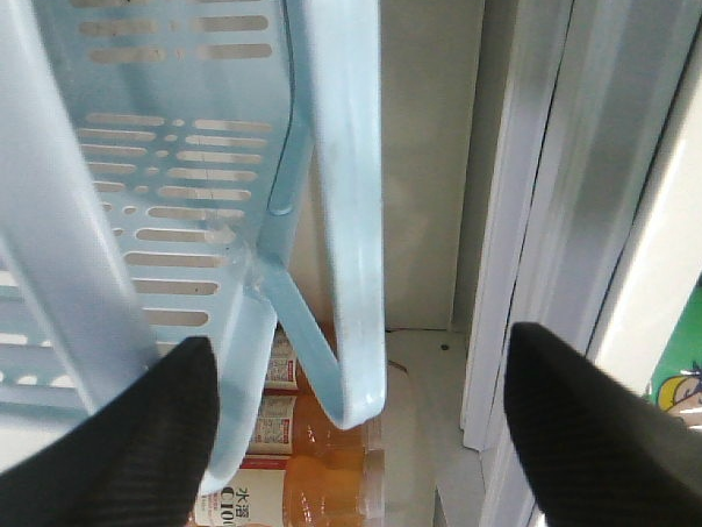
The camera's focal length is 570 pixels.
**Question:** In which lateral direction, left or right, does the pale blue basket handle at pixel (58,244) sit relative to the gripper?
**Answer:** Pretty sure it's left.

